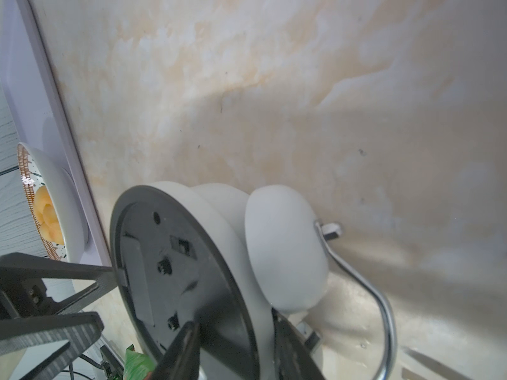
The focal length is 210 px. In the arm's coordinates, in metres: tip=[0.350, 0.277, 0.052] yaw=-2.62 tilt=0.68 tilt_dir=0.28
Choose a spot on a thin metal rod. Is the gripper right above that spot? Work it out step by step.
Thin metal rod: at (393, 343)
Spot straight below the gripper: (248, 322)
Gap right in the image ≈ 0.052 m
Gap up in the image ≈ -0.010 m
Image right, in the arm's axes = (cos(yaw), sin(yaw)) = (cos(-2.62), sin(-2.62)) = (-0.867, -0.498)
Image up, in the arm's axes = (-sin(yaw), cos(yaw)) = (0.498, -0.867)
Move = gap right × image right + gap up × image up = 0.052 × (-0.867, -0.498) + (-0.010) × (0.498, -0.867) = (-0.050, -0.017) m
New position = tip + move = (0.350, 0.277) + (-0.050, -0.017) = (0.300, 0.260) m
Distance to move = √((-0.050)² + (-0.017)²) = 0.053 m
Lined up (within 0.02 m)? 0.053 ≥ 0.02, so no
